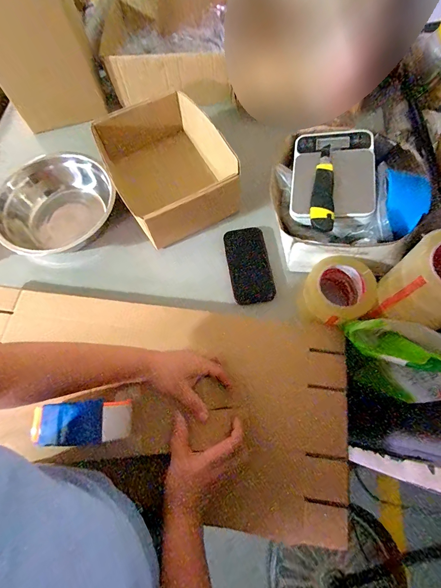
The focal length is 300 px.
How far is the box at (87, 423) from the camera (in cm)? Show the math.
Edge pixels: (31, 427), (131, 421)
Real size across the view ≈ 12.4 cm
Apparent size = √((131 - 31)² + (427 - 421)²) = 100 px
Distance = focal length · real size / apparent size = 300 · 12.4 / 100 = 37.2 cm
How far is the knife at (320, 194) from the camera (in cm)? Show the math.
Edge pixels: (323, 147), (323, 232)
Real size across the view ≈ 15.2 cm
Apparent size = 232 - 147 = 85 px
Distance = focal length · real size / apparent size = 300 · 15.2 / 85 = 53.6 cm
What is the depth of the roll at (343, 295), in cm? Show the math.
Edge pixels: (301, 291), (377, 291)
Real size across the view ≈ 13.1 cm
Apparent size = 377 - 301 = 76 px
Distance = focal length · real size / apparent size = 300 · 13.1 / 76 = 51.7 cm
